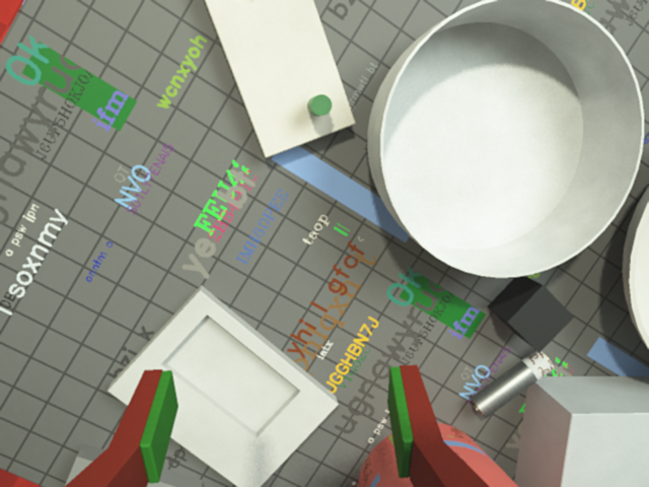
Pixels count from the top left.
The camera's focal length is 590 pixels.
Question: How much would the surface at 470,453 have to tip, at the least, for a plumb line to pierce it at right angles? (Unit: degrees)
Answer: 85 deg

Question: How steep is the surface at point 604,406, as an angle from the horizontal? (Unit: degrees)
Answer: 90 deg

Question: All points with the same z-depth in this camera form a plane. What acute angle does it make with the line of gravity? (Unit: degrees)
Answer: 76 deg

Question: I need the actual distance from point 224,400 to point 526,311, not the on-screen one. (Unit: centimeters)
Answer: 17.2 cm

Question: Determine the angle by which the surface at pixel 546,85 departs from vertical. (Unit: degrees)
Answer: 90 deg

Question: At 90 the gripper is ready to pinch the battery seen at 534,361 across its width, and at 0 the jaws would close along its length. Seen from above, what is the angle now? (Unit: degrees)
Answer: 35 deg

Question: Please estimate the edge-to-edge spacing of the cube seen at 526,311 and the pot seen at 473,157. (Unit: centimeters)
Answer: 1.9 cm

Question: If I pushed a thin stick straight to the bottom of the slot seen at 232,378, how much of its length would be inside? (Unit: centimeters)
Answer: 0.6 cm

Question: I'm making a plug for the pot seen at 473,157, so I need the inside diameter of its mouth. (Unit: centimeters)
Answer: 12.6 cm

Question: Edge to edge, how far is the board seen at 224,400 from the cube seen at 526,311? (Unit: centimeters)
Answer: 10.2 cm

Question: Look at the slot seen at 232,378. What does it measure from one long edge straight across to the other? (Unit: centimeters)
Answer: 3.6 cm

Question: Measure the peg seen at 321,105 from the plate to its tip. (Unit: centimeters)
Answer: 1.7 cm

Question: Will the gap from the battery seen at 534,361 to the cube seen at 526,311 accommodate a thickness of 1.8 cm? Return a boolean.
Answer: false

